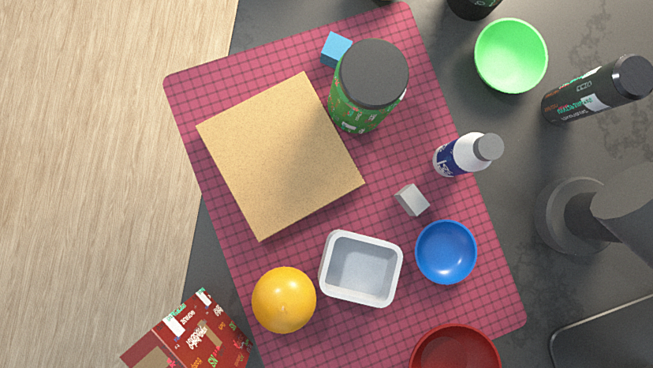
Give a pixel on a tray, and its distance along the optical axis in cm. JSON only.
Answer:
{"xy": [360, 268], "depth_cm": 50.7}

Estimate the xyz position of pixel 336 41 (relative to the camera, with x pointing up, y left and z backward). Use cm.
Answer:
(18.6, -1.3, -49.6)

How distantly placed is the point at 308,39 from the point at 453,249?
35.4 centimetres

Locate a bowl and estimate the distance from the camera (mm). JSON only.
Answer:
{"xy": [445, 252], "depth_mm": 516}

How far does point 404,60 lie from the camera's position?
1.315ft

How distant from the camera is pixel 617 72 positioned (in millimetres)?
415

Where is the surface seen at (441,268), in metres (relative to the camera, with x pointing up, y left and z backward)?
(-0.116, -0.158, -0.513)

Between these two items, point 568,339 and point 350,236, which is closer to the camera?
point 350,236

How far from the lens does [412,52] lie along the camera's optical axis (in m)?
0.54

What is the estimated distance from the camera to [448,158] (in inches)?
18.59

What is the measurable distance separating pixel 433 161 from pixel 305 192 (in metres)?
0.19

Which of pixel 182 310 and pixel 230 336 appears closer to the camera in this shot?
pixel 182 310

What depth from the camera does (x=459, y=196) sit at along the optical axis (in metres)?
0.53

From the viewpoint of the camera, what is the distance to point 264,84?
1.698 ft

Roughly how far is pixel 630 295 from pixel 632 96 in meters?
0.30

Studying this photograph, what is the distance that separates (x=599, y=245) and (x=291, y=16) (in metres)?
0.53

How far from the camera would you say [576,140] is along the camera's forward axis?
1.795 ft

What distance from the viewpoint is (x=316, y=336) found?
0.50m

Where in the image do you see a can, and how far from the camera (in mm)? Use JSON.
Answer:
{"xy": [600, 90], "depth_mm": 436}
